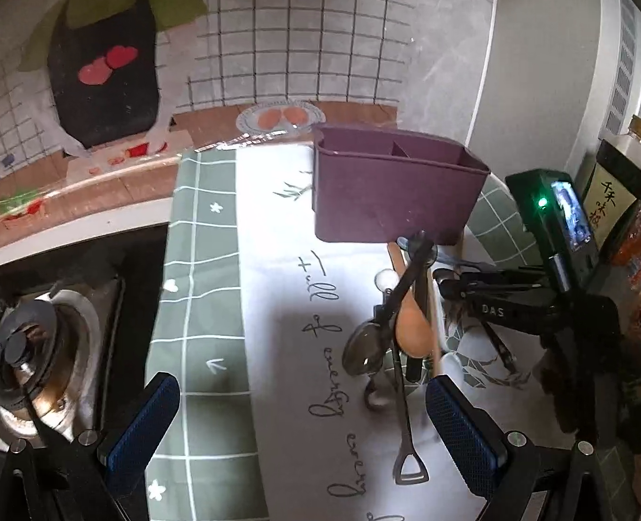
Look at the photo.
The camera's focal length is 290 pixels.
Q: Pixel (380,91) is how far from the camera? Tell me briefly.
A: That's 0.352 meters.
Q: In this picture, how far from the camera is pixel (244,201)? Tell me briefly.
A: 0.337 meters or so.
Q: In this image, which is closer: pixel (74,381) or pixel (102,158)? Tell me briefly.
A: Pretty sure it's pixel (74,381).
